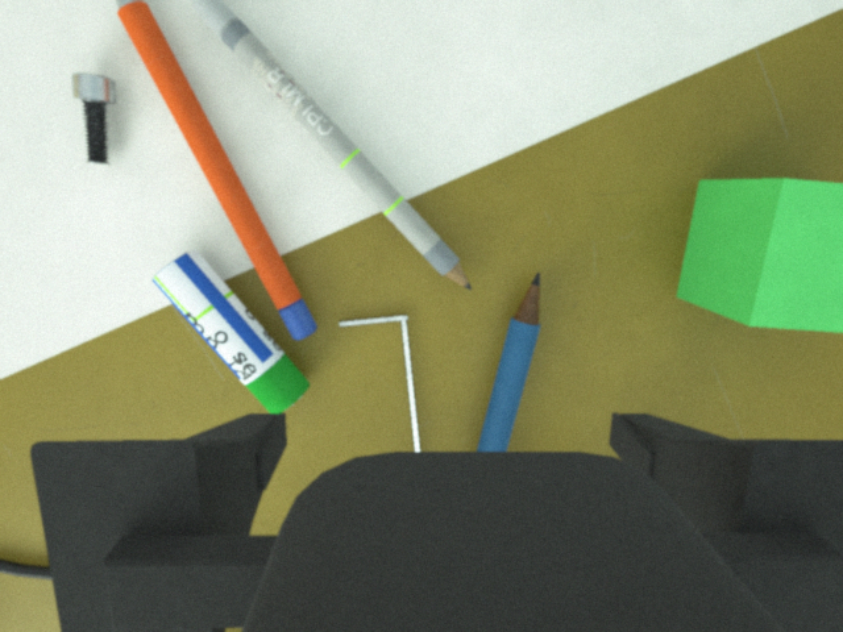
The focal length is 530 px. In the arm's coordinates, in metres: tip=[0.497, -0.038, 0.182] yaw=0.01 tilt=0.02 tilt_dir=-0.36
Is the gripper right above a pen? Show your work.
Pen: pixel (329, 136)
Going straight down, the gripper lands at: (428, 328)
Gap right in the picture ≈ -0.035 m
Gap up in the picture ≈ 0.069 m
Picture right, in the arm's axes = (cos(yaw), sin(yaw)) = (cos(0.01), sin(0.01)) = (1.000, 0.010)
Picture up, in the arm's axes = (-sin(yaw), cos(yaw)) = (-0.010, 1.000)
Move = gap right · picture right + gap up · picture up = -0.035 · (1.000, 0.010) + 0.069 · (-0.010, 1.000) = (-0.036, 0.069) m
New position = tip + move = (0.497, -0.038) + (-0.036, 0.069) = (0.461, 0.031) m
Distance to move = √((-0.036)² + 0.069²) = 0.078 m
Lined up (within 0.02 m)? 0.078 ≥ 0.02, so no
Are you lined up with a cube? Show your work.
Cube: pixel (767, 253)
Going straight down, the gripper lands at: (428, 328)
Gap right in the picture ≈ 0.098 m
Gap up in the picture ≈ 0.035 m
Picture right, in the arm's axes = (cos(yaw), sin(yaw)) = (cos(0.01), sin(0.01)) = (1.000, 0.010)
Picture up, in the arm's axes = (-sin(yaw), cos(yaw)) = (-0.010, 1.000)
Move = gap right · picture right + gap up · picture up = 0.098 · (1.000, 0.010) + 0.035 · (-0.010, 1.000) = (0.098, 0.036) m
New position = tip + move = (0.497, -0.038) + (0.098, 0.036) = (0.595, -0.002) m
Distance to move = √(0.098² + 0.036²) = 0.104 m
Lined up (within 0.02 m)? 0.104 ≥ 0.02, so no
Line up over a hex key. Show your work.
Hex key: pixel (407, 362)
Going straight down, the gripper lands at: (428, 328)
Gap right in the picture ≈ -0.008 m
Gap up in the picture ≈ -0.014 m
Picture right, in the arm's axes = (cos(yaw), sin(yaw)) = (cos(0.01), sin(0.01)) = (1.000, 0.010)
Picture up, in the arm's axes = (-sin(yaw), cos(yaw)) = (-0.010, 1.000)
Move = gap right · picture right + gap up · picture up = -0.008 · (1.000, 0.010) + (-0.014) · (-0.010, 1.000) = (-0.008, -0.014) m
New position = tip + move = (0.497, -0.038) + (-0.008, -0.014) = (0.489, -0.052) m
Distance to move = √((-0.008)² + (-0.014)²) = 0.016 m
Already lined up (within 0.02 m)? 0.016 < 0.02, so yes
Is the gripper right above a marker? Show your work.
Marker: pixel (511, 373)
Going straight down, the gripper lands at: (428, 328)
Gap right in the picture ≈ 0.031 m
Gap up in the picture ≈ -0.015 m
Picture right, in the arm's axes = (cos(yaw), sin(yaw)) = (cos(0.01), sin(0.01)) = (1.000, 0.010)
Picture up, in the arm's axes = (-sin(yaw), cos(yaw)) = (-0.010, 1.000)
Move = gap right · picture right + gap up · picture up = 0.031 · (1.000, 0.010) + (-0.015) · (-0.010, 1.000) = (0.031, -0.015) m
New position = tip + move = (0.497, -0.038) + (0.031, -0.015) = (0.528, -0.053) m
Distance to move = √(0.031² + (-0.015)²) = 0.034 m
Lined up (within 0.02 m)? 0.034 ≥ 0.02, so no
